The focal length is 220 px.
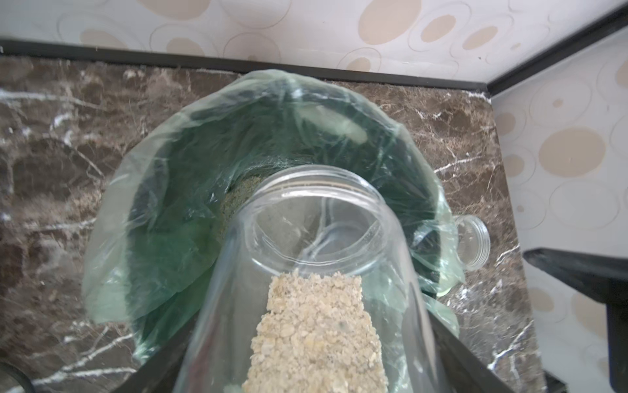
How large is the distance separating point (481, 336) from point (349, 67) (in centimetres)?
62.1

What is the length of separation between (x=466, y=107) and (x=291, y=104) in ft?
1.939

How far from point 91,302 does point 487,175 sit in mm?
704

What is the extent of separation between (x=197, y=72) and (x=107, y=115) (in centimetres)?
14.3

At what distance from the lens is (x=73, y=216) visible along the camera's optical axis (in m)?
0.296

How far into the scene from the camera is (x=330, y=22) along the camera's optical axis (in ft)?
1.212

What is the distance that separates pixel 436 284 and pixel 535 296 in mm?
705

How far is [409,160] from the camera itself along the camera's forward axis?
16.1 cm

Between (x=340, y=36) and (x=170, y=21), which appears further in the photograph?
(x=340, y=36)

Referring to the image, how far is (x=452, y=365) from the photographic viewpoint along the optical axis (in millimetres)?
66

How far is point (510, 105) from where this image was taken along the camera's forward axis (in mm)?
600

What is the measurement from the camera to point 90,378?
282 millimetres

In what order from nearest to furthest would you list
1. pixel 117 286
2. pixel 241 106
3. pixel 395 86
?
pixel 117 286 → pixel 241 106 → pixel 395 86

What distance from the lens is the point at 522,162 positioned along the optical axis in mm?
586

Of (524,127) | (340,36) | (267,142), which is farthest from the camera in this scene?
(524,127)

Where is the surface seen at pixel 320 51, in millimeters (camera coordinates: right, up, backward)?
(17, 262, -425)

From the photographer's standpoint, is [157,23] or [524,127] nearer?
[157,23]

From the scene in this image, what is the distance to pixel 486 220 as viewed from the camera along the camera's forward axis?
0.526 m

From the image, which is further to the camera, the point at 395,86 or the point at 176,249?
the point at 395,86

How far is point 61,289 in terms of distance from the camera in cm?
28.3

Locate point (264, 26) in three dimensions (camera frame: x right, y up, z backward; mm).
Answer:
(-77, 259, -358)

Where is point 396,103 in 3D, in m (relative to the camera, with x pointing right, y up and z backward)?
(0.189, 0.191, -0.486)

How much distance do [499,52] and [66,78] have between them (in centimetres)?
81.1
